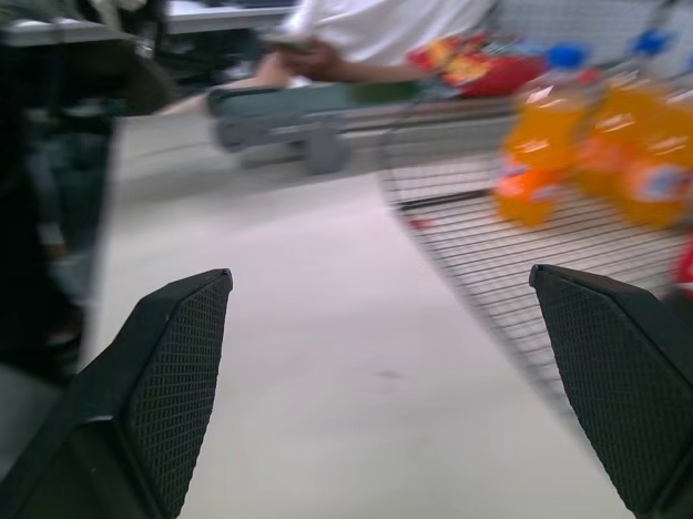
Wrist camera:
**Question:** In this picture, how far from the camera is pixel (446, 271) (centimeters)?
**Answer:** roughly 39.3 cm

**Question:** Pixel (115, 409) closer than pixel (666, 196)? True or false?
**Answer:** true

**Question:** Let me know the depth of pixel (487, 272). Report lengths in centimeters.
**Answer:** roughly 39.5 cm

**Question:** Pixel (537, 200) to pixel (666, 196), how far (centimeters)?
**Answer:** roughly 13.4 cm

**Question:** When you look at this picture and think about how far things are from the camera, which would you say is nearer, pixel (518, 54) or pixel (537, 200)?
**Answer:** pixel (537, 200)

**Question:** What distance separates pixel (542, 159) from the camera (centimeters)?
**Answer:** roughly 41.6 cm

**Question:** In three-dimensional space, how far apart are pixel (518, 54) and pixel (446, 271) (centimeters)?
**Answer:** roughly 38.7 cm

